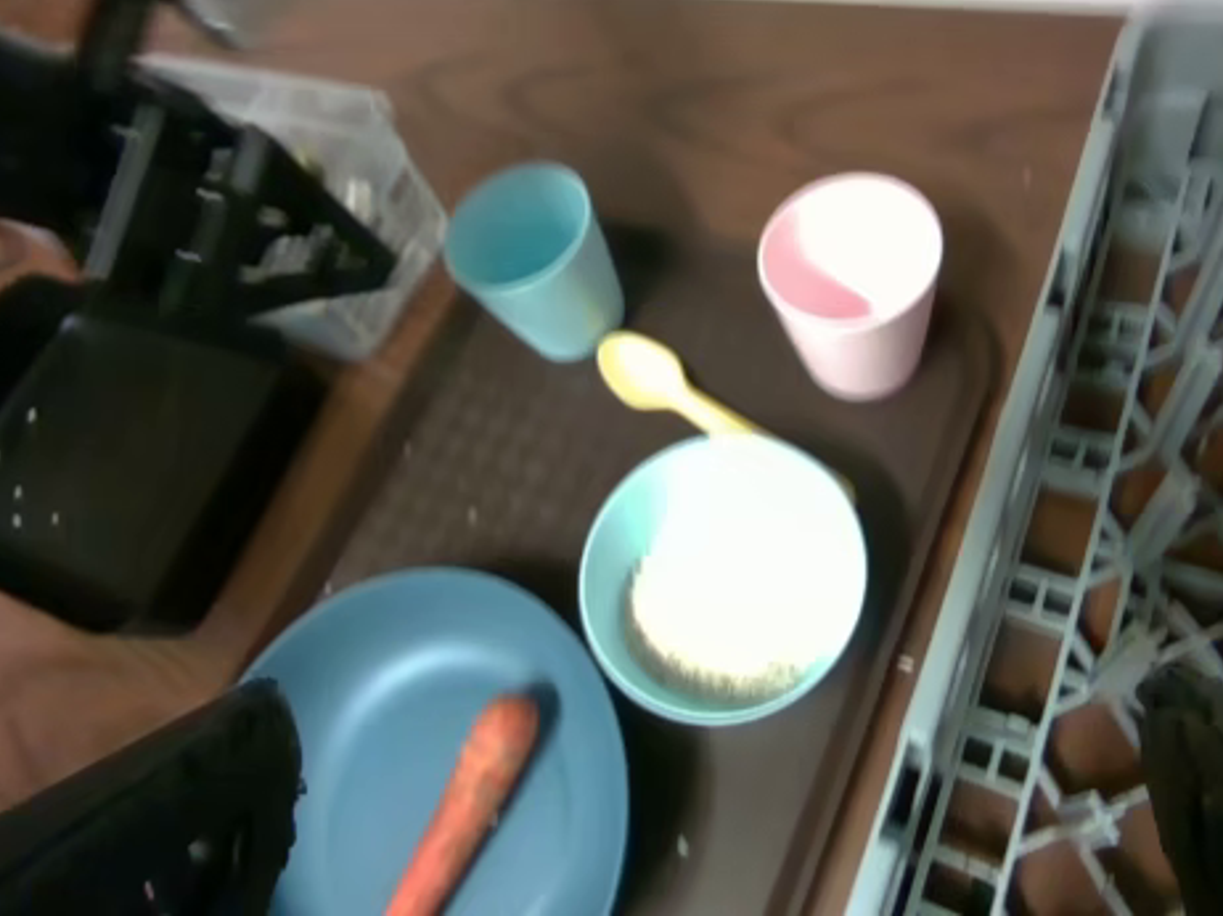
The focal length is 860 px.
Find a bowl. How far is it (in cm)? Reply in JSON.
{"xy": [729, 493], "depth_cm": 39.1}
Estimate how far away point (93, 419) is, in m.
0.557
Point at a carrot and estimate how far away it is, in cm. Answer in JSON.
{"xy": [506, 726], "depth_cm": 36.6}
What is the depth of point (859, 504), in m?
0.397
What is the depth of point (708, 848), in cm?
34.9
